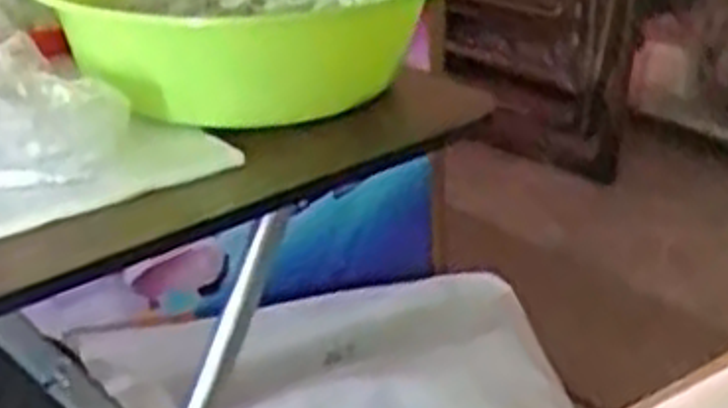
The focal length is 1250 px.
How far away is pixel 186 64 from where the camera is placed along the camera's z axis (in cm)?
89.4

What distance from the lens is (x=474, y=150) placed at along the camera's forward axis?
1.956 metres

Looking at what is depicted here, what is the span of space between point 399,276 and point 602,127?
71.2 cm

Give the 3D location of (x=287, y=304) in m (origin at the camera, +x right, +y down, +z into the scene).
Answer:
(-0.104, 0.136, 1.678)

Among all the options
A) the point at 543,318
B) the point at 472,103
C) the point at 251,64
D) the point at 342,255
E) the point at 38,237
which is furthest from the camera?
the point at 543,318

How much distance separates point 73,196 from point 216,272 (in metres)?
0.687

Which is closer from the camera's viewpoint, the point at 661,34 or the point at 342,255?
the point at 342,255

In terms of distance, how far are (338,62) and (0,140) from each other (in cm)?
26.2

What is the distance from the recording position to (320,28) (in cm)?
91.1

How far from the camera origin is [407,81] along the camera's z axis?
99.5 cm

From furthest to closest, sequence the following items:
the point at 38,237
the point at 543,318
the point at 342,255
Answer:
1. the point at 543,318
2. the point at 342,255
3. the point at 38,237

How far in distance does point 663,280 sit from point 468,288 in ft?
1.141

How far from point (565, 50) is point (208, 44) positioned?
144.9 centimetres

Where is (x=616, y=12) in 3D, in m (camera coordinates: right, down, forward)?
(0.458, -0.348, 2.296)

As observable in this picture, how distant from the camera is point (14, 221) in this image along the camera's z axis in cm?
82.1

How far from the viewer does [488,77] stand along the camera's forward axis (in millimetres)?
2189

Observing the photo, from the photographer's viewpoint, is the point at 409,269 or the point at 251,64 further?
the point at 409,269

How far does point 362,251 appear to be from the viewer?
5.547 ft

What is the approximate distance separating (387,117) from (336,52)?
7.8cm

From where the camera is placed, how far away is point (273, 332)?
1643mm

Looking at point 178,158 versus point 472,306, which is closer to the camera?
point 178,158

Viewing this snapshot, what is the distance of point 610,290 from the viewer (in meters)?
1.959

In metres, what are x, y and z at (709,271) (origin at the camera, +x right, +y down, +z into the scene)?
(0.538, 0.105, 1.985)
